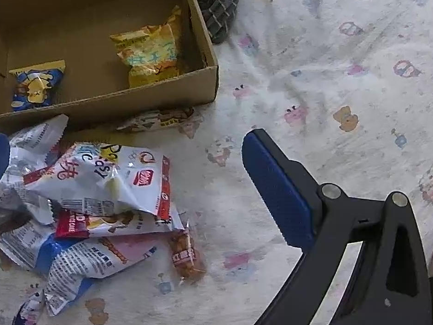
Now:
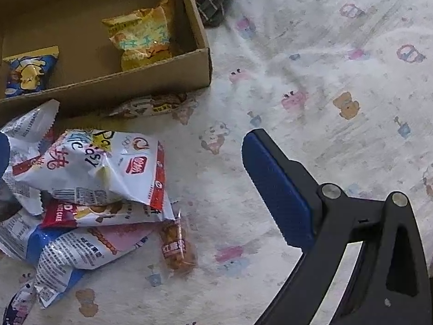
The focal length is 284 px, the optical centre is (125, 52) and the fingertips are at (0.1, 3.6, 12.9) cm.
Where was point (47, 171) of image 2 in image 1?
[57, 181]
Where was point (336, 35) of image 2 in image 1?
[335, 52]
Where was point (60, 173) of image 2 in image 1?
[70, 184]
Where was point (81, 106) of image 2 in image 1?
[90, 120]
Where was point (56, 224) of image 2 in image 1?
[69, 234]
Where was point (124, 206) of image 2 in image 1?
[135, 217]
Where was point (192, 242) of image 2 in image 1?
[200, 250]
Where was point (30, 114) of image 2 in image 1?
[39, 127]
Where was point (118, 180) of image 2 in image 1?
[127, 191]
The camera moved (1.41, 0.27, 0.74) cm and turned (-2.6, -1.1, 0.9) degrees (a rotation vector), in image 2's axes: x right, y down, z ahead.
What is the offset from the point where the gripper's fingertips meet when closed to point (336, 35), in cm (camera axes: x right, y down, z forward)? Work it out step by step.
Match in image 1: (335, 52)
Lens distortion: too large to triangulate
Depth ≈ 23.3 cm
Right of the camera ≈ 21.7 cm
Down from the camera ≈ -1.7 cm
From the fingertips = (right, down, depth) − fingertips = (21.7, -1.7, 23.3) − (0.1, 3.6, 12.9) = (21.6, -5.3, 10.4) cm
Is that point where the fingertips would close? no
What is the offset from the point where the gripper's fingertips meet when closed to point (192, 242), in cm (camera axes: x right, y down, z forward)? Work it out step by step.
Match in image 1: (200, 250)
Lens distortion: too large to triangulate
Depth ≈ 17.7 cm
Right of the camera ≈ 5.1 cm
Down from the camera ≈ 14.5 cm
From the fingertips = (right, down, depth) − fingertips = (5.1, 14.5, 17.7) − (0.1, 3.6, 12.9) = (5.0, 10.9, 4.8) cm
Is that point where the fingertips would close? no
